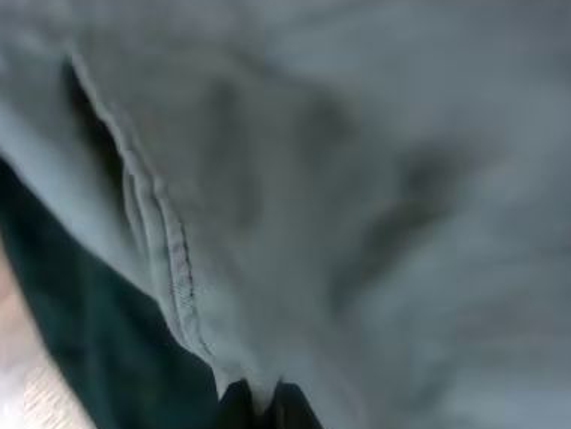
Along the viewing direction, how far away is the spot at pixel (99, 294)?
Roughly 18.9 centimeters.

In the actual world, the spot at pixel (481, 337) is how far from the spot at pixel (65, 9)?
I get 20.1 centimeters.

Give me the depth of the spot at pixel (65, 9).
Its depth is about 19.1 centimeters.

Report the depth value at the spot at pixel (308, 41).
Its depth is about 18.8 centimeters.

What's the distance from my viewpoint to the spot at pixel (496, 83)?
It's roughly 18.4 centimeters from the lens.

For this image, determine the depth of the spot at pixel (453, 199).
The camera is 17.8 centimeters from the spot at pixel (453, 199).

How much distance separates the camera from the spot at pixel (466, 173)?
Maybe 17.9 centimeters.

